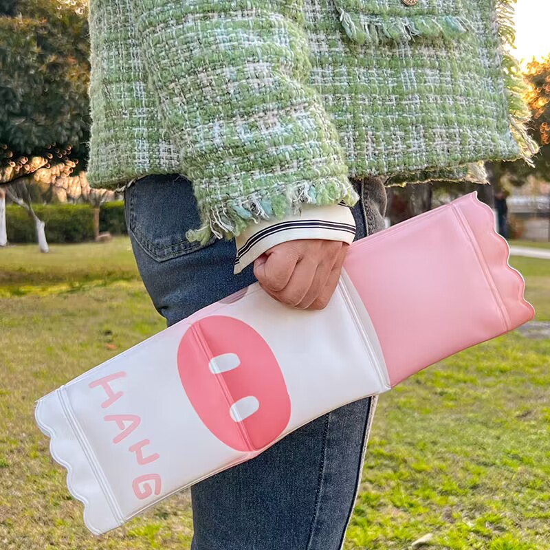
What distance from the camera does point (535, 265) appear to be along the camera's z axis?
8.52 meters

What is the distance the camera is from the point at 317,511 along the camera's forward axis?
68 centimetres

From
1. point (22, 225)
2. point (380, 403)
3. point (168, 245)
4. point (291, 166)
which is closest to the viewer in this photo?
point (291, 166)

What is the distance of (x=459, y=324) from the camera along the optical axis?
0.69m

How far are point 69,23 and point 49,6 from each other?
0.18 m

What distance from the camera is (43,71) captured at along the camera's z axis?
4.21m

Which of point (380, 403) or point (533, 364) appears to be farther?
point (533, 364)

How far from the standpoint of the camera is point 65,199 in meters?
7.62

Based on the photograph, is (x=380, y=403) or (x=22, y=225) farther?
(x=22, y=225)

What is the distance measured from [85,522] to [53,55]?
4.25 metres

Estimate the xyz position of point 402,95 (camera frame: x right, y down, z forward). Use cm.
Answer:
(14, -20, 69)

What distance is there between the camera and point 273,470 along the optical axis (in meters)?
0.67

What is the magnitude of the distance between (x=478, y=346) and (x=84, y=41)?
11.8 feet

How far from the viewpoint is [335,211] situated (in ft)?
1.88

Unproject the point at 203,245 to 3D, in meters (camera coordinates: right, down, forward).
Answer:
(-0.07, -0.03, 0.64)

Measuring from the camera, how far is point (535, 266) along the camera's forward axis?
837cm

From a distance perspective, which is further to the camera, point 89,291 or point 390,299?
point 89,291

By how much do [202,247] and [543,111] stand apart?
3623mm

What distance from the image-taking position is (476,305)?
2.26 ft

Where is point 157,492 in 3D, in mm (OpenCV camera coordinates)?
(-119, 220, 630)

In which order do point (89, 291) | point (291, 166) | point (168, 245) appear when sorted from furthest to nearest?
point (89, 291)
point (168, 245)
point (291, 166)

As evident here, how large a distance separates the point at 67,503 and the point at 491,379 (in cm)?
251

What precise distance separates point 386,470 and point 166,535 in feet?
3.00
